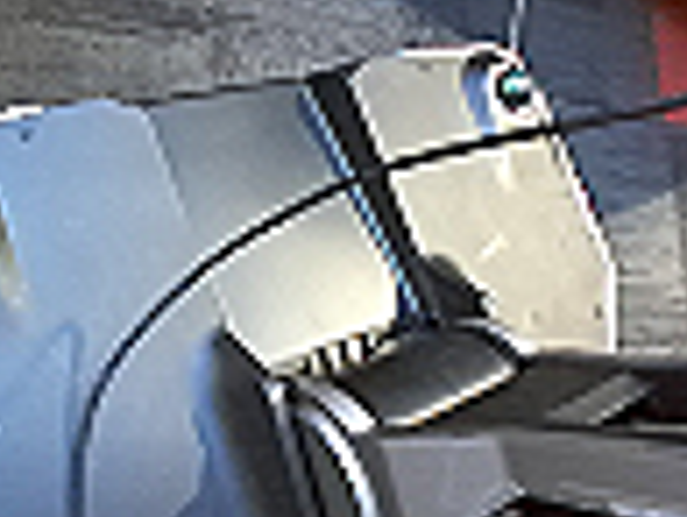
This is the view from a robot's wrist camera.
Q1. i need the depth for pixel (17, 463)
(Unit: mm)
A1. 363

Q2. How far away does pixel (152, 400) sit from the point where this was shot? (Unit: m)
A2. 0.417

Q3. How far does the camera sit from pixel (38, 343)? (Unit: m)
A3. 0.390

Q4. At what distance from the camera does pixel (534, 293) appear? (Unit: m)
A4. 0.639

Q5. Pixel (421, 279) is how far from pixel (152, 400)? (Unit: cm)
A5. 26.7

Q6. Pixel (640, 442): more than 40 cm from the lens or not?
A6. no

